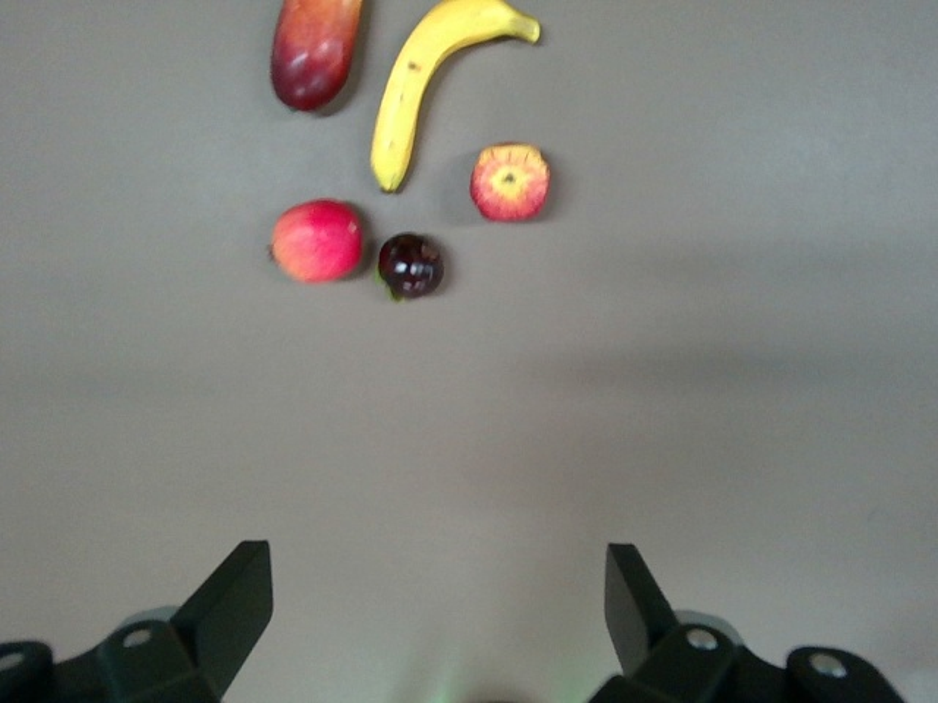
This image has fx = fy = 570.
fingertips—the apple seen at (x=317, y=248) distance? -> About 38.7 cm.
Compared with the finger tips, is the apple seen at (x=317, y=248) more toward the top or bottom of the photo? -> Top.
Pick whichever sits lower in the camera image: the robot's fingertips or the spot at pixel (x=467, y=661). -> The spot at pixel (x=467, y=661).
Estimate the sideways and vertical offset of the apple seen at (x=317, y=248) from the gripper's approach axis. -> Left 12.7 cm, then up 12.8 cm.
